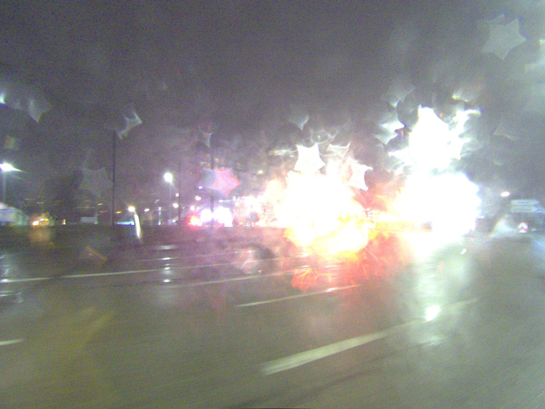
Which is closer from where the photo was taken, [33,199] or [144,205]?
[33,199]

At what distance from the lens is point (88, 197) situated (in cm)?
6860

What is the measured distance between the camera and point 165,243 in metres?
14.9

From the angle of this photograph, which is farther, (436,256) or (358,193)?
(358,193)

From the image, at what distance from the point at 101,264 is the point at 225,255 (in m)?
3.70

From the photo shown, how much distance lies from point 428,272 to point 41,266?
401 inches

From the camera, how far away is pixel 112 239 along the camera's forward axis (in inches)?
638

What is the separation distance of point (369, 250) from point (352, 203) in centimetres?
4878

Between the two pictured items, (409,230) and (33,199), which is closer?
(409,230)

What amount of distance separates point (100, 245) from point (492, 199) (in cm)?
2846

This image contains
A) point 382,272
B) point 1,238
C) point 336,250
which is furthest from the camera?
point 1,238

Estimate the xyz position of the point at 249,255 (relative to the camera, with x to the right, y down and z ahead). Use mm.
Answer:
(-759, 1644, 11333)

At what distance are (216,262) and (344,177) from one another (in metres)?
53.2

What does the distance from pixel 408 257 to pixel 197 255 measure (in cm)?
715

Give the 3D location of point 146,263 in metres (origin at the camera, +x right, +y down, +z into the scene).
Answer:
(-3.49, 1.59, 9.36)

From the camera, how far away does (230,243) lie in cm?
1522

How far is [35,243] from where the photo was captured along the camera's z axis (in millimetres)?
14358

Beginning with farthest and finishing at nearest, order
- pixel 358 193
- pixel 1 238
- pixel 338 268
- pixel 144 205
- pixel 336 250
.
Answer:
pixel 144 205 > pixel 358 193 > pixel 1 238 > pixel 336 250 > pixel 338 268

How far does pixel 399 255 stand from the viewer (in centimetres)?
1177

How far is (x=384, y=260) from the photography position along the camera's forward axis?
10.5 m

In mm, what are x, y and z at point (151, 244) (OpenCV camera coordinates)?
(-4960, 1570, 13761)

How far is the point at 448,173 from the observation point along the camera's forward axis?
112ft

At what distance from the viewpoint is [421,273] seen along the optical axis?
8463 mm
